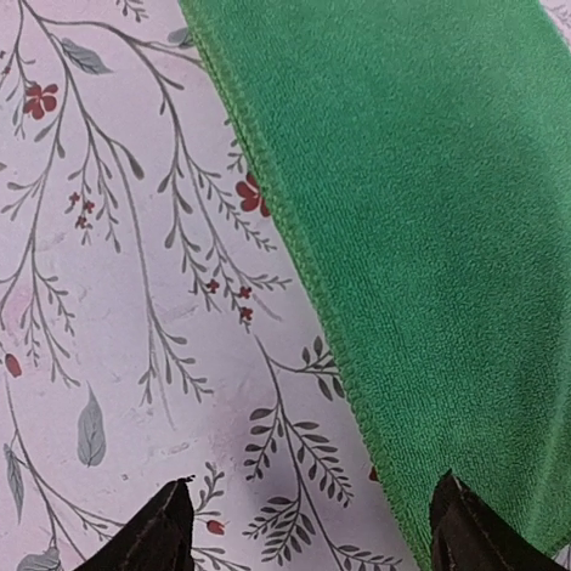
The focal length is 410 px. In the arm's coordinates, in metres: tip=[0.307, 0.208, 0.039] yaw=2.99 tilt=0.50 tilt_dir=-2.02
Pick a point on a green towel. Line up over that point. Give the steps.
Green towel: at (435, 160)
Going straight down, the gripper lands at: (295, 456)
Gap right in the image ≈ 0.048 m
Gap up in the image ≈ 0.095 m
Image right, in the arm's axes = (cos(yaw), sin(yaw)) = (cos(2.99), sin(2.99)) = (-0.989, 0.151)
Image up, in the arm's axes = (-sin(yaw), cos(yaw)) = (-0.151, -0.989)
Move = gap right × image right + gap up × image up = 0.048 × (-0.989, 0.151) + 0.095 × (-0.151, -0.989) = (-0.062, -0.087) m
New position = tip + move = (0.307, 0.208) + (-0.062, -0.087) = (0.245, 0.121) m
Distance to move = √((-0.062)² + (-0.087)²) = 0.107 m
Lined up before moving (within 0.02 m)? 0.107 ≥ 0.02, so no
